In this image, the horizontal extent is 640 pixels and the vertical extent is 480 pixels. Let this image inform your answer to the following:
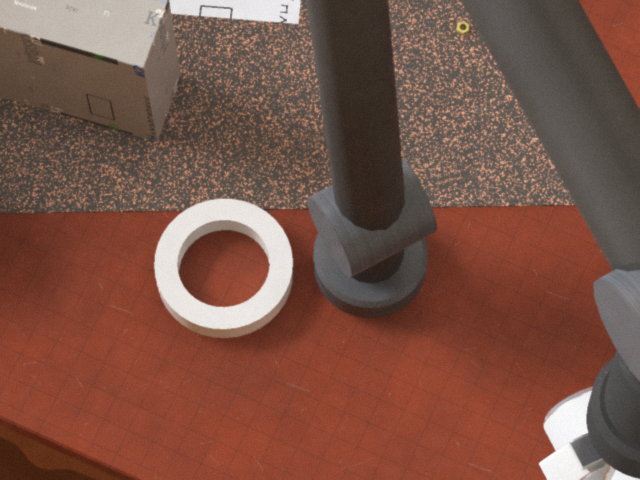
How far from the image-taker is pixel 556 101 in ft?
4.147

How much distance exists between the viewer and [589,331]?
198.2cm

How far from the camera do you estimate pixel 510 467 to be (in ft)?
6.376

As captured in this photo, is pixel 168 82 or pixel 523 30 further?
pixel 168 82

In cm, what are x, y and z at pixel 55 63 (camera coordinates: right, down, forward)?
(-21.3, -14.2, 194.7)

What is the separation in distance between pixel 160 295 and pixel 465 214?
26.3 centimetres

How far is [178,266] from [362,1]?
0.482m

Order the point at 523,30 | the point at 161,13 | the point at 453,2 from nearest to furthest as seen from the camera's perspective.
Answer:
1. the point at 523,30
2. the point at 161,13
3. the point at 453,2

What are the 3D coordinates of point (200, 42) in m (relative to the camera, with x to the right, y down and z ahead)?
(-0.102, -0.169, 2.073)

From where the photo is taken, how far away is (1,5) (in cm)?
191.8

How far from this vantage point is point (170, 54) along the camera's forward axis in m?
1.988

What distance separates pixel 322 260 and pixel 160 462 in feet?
0.686

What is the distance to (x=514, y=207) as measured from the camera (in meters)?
2.020

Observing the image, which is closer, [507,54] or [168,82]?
[507,54]

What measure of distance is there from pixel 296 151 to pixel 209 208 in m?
0.096

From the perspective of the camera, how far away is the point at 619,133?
1264mm

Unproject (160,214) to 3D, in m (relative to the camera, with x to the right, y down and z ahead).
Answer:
(-0.133, -0.021, 2.020)

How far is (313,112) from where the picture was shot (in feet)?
6.724

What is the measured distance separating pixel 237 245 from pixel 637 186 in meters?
0.783

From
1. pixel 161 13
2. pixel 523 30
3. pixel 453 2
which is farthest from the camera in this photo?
pixel 453 2

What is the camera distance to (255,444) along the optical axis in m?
1.951

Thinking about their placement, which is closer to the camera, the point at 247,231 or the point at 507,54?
the point at 507,54

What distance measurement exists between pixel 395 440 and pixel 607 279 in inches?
27.34
